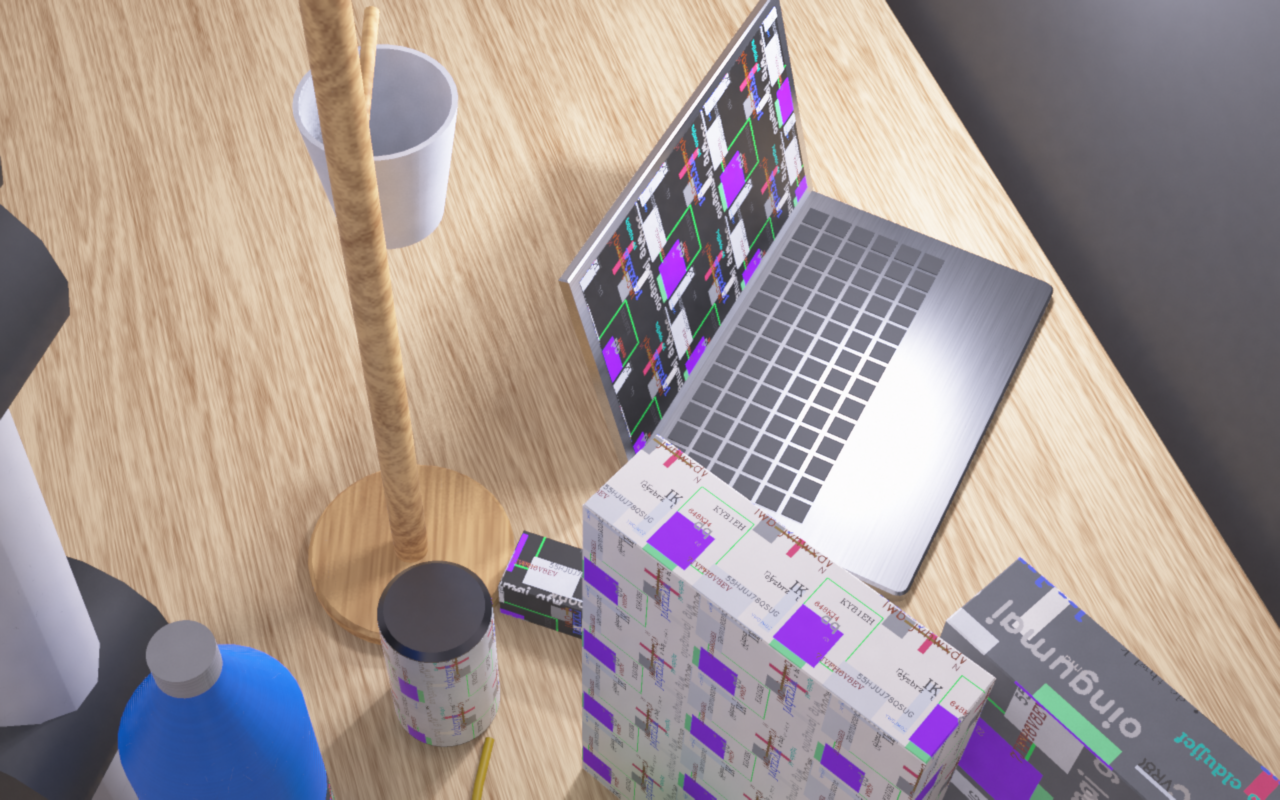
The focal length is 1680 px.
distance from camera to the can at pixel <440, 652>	3 feet
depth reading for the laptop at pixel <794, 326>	4 feet
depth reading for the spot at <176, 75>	5 feet
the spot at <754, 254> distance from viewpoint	4 feet
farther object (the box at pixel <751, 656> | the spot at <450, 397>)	the spot at <450, 397>
